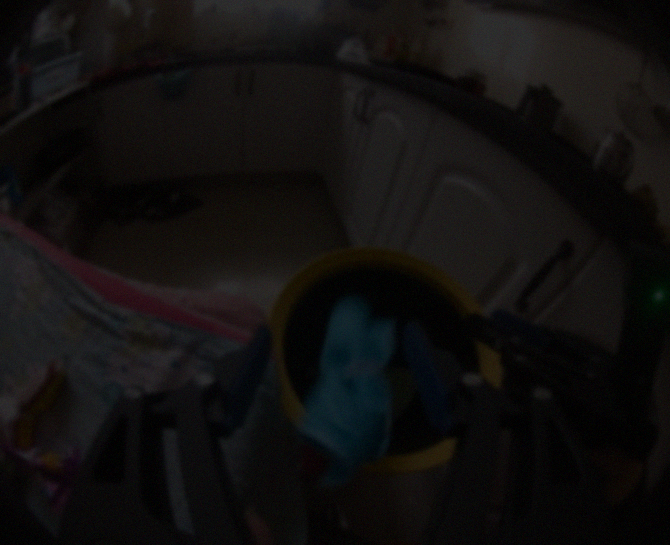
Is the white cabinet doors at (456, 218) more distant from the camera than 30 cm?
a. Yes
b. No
a
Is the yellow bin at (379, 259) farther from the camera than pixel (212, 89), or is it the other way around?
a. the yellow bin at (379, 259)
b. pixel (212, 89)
b
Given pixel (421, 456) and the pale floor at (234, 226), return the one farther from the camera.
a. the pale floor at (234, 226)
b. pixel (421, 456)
a
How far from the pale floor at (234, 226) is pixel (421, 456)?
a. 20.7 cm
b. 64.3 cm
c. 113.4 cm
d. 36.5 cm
c
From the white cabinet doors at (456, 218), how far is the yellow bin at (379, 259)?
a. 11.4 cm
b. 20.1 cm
b
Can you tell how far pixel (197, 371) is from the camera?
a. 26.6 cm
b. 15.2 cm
b
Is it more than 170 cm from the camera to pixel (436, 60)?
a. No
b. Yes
a
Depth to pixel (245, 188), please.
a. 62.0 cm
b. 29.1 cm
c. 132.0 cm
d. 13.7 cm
c
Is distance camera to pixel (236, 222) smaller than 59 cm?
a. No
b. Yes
a
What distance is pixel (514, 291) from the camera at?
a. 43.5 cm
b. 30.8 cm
b
